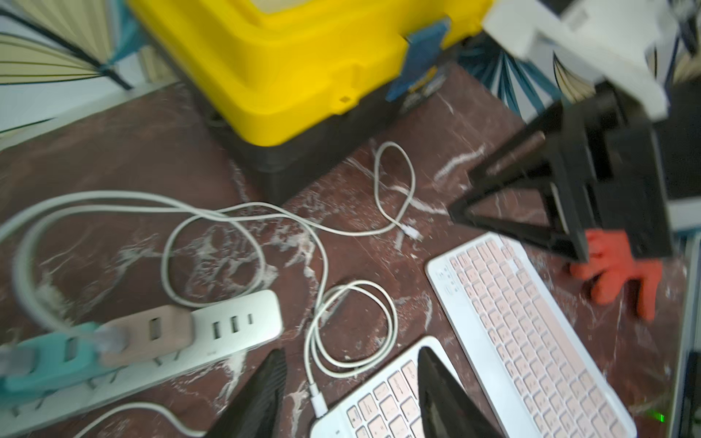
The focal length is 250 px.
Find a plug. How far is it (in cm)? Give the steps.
Pixel: (159, 329)
Edges: (138, 313), (151, 359)
Size in the image = √((151 - 138)² + (359 - 313)²) = 48 px
True size ≈ 3.0 cm
Distance from the camera = focal length × true size / size in the image = 250 × 3.0 / 48 = 15.6 cm
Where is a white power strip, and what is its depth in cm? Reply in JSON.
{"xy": [237, 324], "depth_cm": 21.2}
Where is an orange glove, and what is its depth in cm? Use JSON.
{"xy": [612, 262], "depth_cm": 34.6}
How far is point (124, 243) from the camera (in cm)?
23.9
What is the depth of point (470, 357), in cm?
26.3
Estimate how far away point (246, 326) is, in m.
0.21
